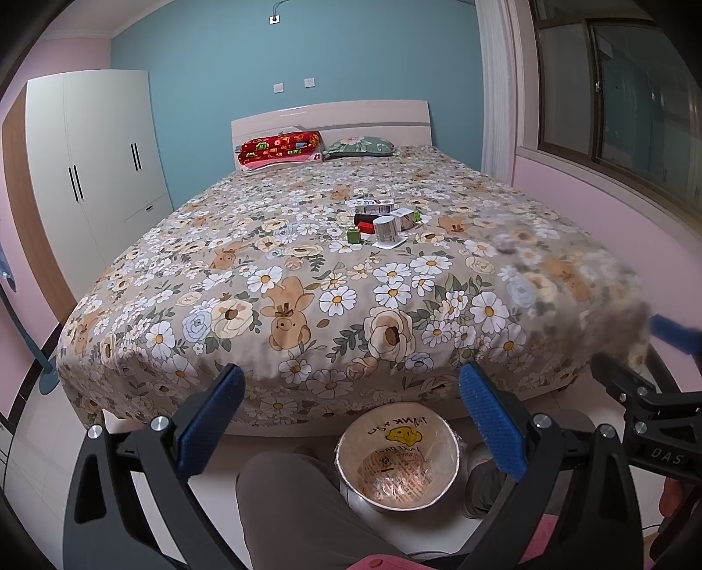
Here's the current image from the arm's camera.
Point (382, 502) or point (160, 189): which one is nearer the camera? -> point (382, 502)
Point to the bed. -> (307, 280)
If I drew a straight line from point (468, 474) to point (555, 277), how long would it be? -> 58.6 cm
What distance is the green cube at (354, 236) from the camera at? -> 64.4 cm
